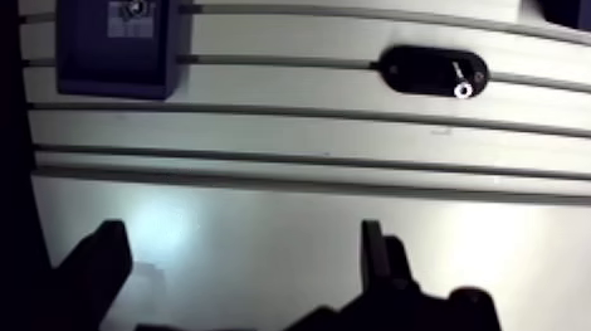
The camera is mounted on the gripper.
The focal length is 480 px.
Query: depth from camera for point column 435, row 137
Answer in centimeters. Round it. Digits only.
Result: 47
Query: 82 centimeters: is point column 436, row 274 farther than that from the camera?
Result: No.
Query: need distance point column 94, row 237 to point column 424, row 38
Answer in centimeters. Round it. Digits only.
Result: 37
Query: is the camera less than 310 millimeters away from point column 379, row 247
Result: Yes.
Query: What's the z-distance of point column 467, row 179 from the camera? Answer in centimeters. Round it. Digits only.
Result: 49
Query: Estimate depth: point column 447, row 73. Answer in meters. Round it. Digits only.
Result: 0.43
